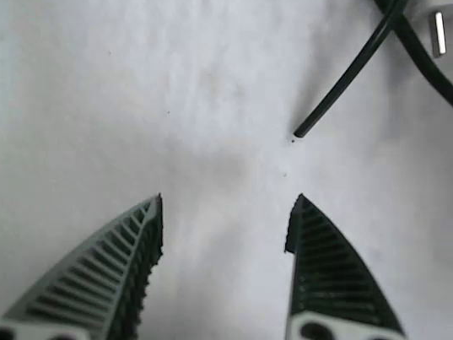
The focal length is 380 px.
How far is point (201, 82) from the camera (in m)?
0.155
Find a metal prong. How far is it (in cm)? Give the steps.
Pixel: (438, 25)
Edges: (436, 12), (440, 56)
Apparent span = sqrt((440 - 436)**2 + (56 - 12)**2) = 44 px
Real span ~ 1.6 cm
Depth = focal length * real span / apparent span = 380 * 1.6 / 44 = 13.8 cm
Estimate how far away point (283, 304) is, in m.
0.148
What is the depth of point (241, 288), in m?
0.152
